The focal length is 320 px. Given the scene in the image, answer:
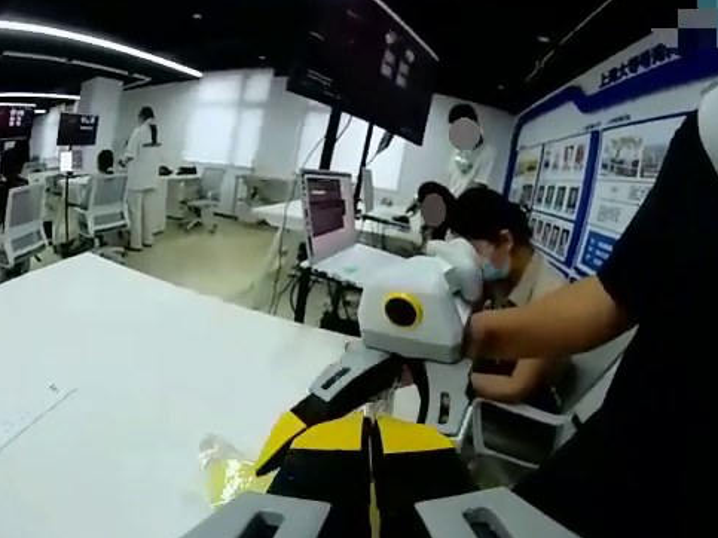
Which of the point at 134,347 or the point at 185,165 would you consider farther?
the point at 185,165

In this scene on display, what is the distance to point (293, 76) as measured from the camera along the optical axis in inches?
21.08

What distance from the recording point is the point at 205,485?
280 millimetres

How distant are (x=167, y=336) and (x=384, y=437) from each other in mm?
615

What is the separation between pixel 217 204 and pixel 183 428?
4.497m

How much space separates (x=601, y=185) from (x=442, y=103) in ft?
10.463

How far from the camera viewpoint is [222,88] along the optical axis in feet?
14.106

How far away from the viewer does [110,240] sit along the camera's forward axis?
2.738 m

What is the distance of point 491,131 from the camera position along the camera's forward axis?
3.960 meters

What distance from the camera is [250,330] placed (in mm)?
647

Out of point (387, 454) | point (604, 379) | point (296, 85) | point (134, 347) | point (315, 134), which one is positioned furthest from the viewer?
point (315, 134)

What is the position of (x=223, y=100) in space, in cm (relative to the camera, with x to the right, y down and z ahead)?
(-226.9, -278.5, 434.2)

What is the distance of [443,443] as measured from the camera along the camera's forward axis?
7.6 cm

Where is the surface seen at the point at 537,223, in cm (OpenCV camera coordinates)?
(178.7, -45.9, 278.2)

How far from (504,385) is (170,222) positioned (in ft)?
16.250

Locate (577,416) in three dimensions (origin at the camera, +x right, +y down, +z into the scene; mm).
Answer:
(612, 420, 658)

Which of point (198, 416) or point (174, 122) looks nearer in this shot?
point (198, 416)

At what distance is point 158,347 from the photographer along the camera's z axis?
0.505 metres

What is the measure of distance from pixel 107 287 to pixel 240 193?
4.239 m

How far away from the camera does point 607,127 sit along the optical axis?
1573 millimetres

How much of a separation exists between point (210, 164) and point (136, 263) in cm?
258.1

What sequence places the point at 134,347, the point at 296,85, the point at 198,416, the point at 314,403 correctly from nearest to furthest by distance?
the point at 314,403
the point at 198,416
the point at 134,347
the point at 296,85

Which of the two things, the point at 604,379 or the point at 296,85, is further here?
the point at 604,379
